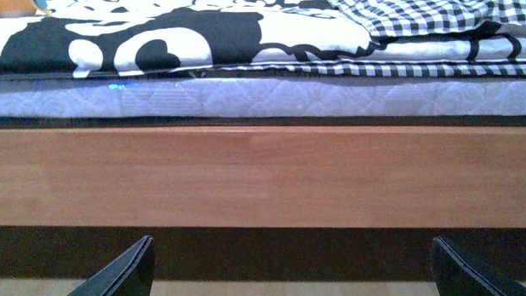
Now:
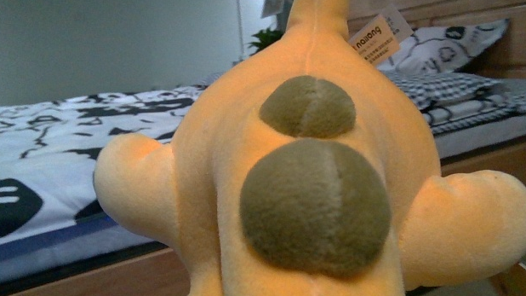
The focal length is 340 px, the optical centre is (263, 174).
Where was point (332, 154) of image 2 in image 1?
out of view
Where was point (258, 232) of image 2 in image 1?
moved
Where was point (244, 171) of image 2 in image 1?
out of view
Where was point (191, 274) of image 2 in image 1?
moved
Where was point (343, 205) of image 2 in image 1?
moved
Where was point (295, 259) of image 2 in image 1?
moved
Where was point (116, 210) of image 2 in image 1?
moved
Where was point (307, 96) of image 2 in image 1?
out of view
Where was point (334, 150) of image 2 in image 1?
out of view
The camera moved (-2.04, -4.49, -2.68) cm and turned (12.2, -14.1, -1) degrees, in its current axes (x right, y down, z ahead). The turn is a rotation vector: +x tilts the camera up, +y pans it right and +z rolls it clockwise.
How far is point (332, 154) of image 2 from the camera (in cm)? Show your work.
In image 1: out of view, so can't triangulate
Estimated depth ~ 5.7 cm
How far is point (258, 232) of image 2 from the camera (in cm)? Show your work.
In image 1: it moved, so can't triangulate
Estimated depth ~ 5.7 cm
